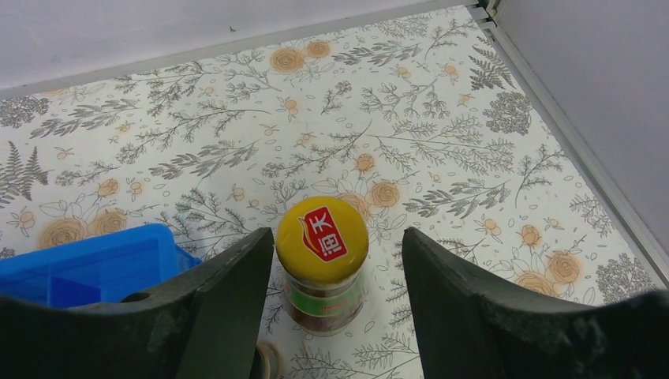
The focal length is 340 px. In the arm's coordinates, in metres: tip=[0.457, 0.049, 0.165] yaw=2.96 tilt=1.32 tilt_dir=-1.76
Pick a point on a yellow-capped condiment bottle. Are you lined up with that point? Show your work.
Yellow-capped condiment bottle: at (321, 234)
Going straight down, the gripper lands at: (335, 235)
Error right in the image ≈ -0.005 m
Error up in the image ≈ -0.010 m
Image right, in the arm's axes = (cos(yaw), sin(yaw)) = (cos(2.96), sin(2.96)) = (-0.984, 0.181)
Image up, in the arm's axes = (-sin(yaw), cos(yaw)) = (-0.181, -0.984)
Move = error right * image right + error up * image up = -0.005 * (-0.984, 0.181) + (-0.010) * (-0.181, -0.984) = (0.007, 0.009) m
Target = tip + move = (0.457, 0.049) + (0.007, 0.009) = (0.464, 0.058) m
Length of the move = sqrt(0.007^2 + 0.009^2) = 0.011 m
Lined up (within 0.02 m)? 0.011 < 0.02, so yes
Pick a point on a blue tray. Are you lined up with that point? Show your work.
Blue tray: at (87, 272)
Going straight down, the gripper lands at: (335, 235)
Error right in the image ≈ -0.179 m
Error up in the image ≈ 0.006 m, after correcting for the viewing angle (in raw pixels, the point is below the landing spot)
Image right, in the arm's axes = (cos(yaw), sin(yaw)) = (cos(2.96), sin(2.96)) = (-0.984, 0.181)
Image up, in the arm's axes = (-sin(yaw), cos(yaw)) = (-0.181, -0.984)
Move = error right * image right + error up * image up = -0.179 * (-0.984, 0.181) + 0.006 * (-0.181, -0.984) = (0.175, -0.038) m
Target = tip + move = (0.457, 0.049) + (0.175, -0.038) = (0.632, 0.011) m
Length of the move = sqrt(0.175^2 + (-0.038)^2) = 0.179 m
Lined up (within 0.02 m)? 0.179 >= 0.02, so no
